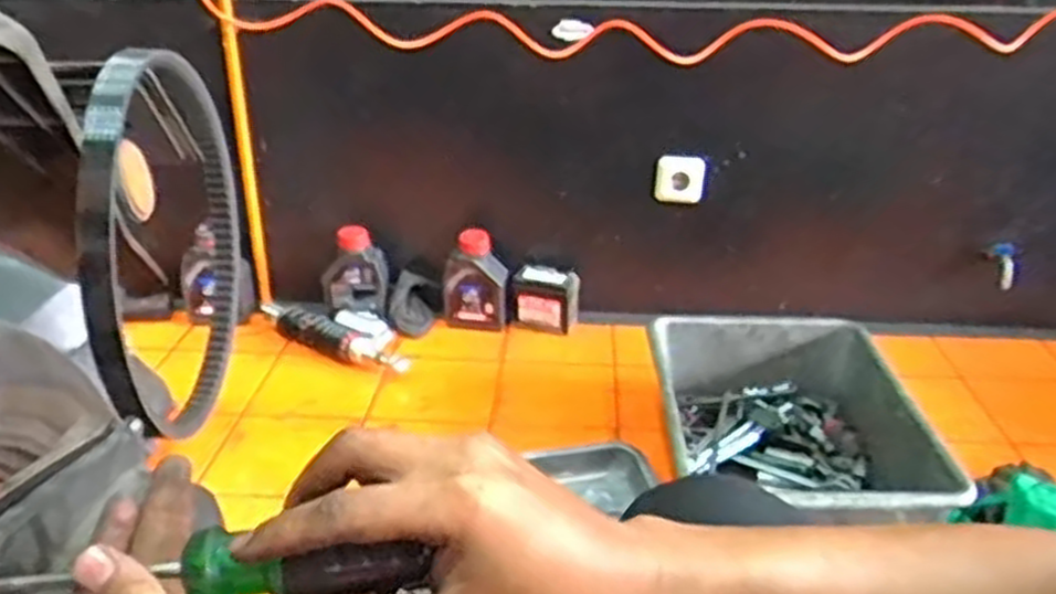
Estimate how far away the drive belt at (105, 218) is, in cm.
65.6
